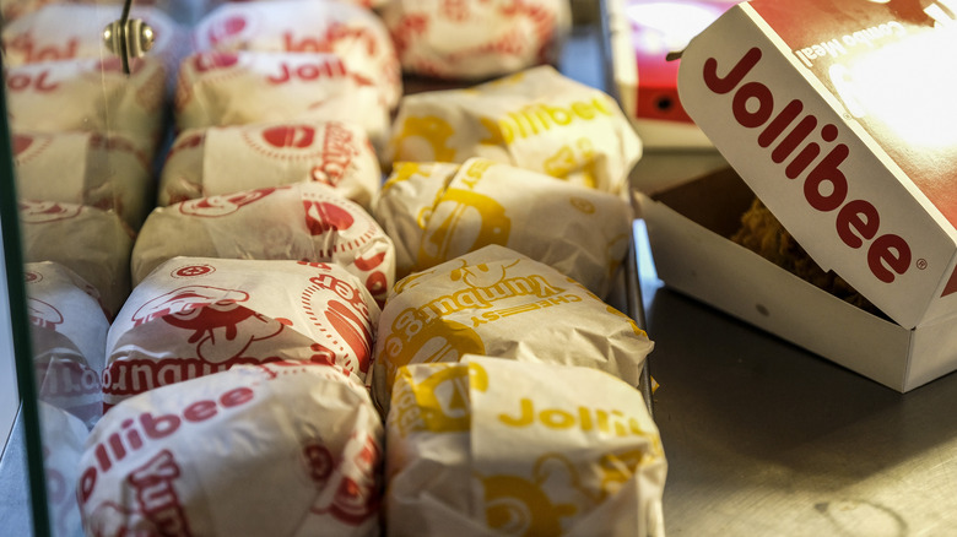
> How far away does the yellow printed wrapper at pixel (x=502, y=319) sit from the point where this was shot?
Estimated at 566 mm.
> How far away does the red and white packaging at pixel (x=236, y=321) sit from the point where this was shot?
It's roughly 550 mm from the lens.
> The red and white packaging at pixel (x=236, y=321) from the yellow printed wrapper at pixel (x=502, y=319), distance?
I get 98 mm.
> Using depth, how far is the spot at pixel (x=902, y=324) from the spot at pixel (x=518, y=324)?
148 mm or so.
